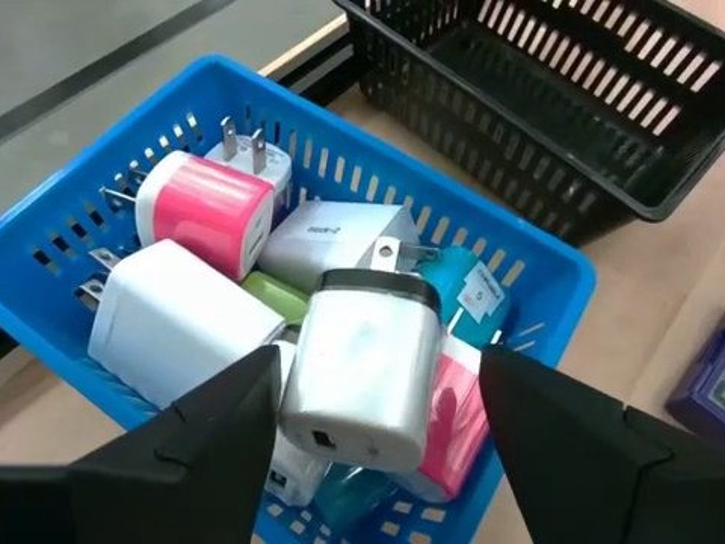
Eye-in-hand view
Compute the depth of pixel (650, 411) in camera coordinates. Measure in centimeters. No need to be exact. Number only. 18
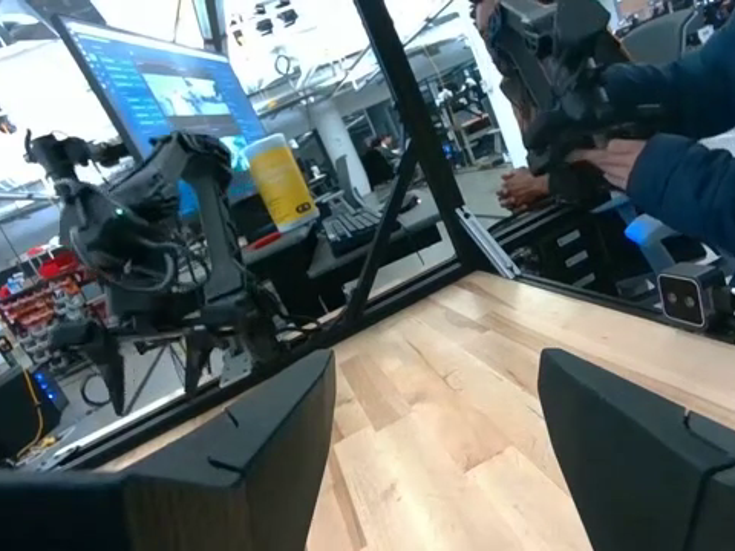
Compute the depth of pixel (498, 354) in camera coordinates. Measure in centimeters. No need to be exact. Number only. 52
